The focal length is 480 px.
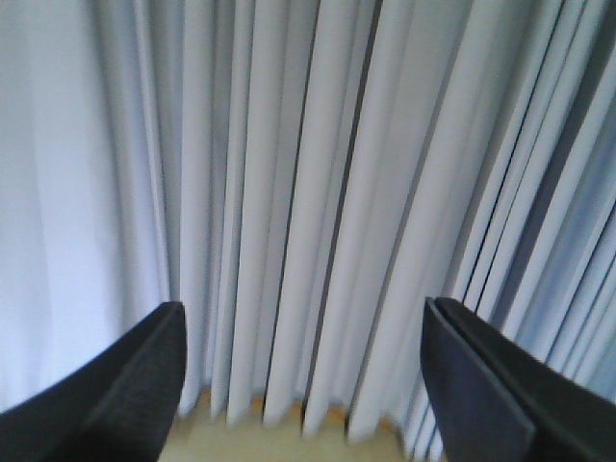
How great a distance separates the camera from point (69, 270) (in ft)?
3.318

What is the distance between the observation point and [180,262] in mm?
1108

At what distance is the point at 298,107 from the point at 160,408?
92.6 cm

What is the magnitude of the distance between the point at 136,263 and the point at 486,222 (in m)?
0.774

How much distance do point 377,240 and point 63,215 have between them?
2.207ft

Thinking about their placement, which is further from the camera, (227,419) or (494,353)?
(227,419)

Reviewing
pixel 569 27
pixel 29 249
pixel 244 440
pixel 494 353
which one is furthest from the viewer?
pixel 244 440

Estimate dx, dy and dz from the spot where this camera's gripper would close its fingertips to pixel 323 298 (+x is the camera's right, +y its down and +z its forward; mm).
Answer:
(41, 181, 1069)

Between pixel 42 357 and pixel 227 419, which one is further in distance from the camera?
pixel 227 419

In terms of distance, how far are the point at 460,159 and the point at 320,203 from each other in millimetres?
302

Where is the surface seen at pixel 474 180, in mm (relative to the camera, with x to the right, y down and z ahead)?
(360, -74, 1026)

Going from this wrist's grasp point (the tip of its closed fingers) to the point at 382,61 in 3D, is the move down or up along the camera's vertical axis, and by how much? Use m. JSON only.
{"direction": "up", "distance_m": 0.319}

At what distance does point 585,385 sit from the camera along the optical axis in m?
1.184

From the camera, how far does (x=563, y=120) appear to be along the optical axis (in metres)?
0.915

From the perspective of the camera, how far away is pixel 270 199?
1.034 meters

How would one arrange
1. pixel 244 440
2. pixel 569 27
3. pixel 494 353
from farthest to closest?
pixel 244 440 → pixel 569 27 → pixel 494 353

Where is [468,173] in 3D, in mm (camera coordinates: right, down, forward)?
(342, -88, 1017)

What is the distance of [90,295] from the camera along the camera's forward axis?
3.372 ft

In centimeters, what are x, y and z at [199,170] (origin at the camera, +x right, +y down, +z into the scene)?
(-22.8, -9.3, 100.5)

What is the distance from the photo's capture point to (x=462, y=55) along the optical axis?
2.856 ft

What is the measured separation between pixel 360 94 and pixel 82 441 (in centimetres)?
94.8

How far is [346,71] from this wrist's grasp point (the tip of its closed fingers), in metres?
0.853

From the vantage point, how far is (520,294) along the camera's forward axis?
1.071m

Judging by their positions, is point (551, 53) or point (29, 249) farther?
point (29, 249)

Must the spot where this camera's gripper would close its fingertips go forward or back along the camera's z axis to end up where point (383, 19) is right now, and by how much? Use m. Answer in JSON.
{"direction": "forward", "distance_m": 0.749}

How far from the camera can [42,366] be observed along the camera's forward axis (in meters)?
1.080

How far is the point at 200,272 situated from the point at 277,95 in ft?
1.537
